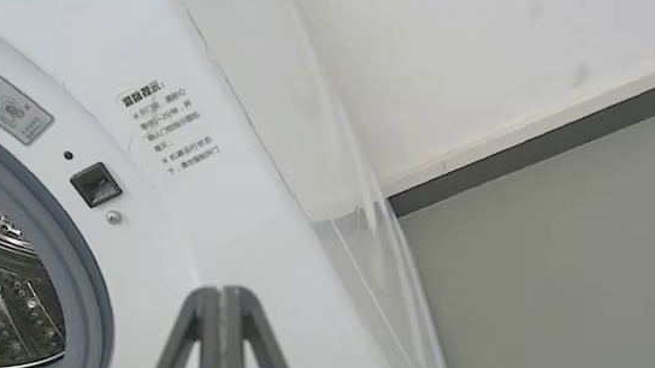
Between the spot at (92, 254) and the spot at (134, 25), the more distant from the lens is the spot at (92, 254).
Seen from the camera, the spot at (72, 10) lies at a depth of 10.2 inches.
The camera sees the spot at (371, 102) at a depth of 37.3 inches.
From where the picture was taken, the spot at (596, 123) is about 38.1 inches away.
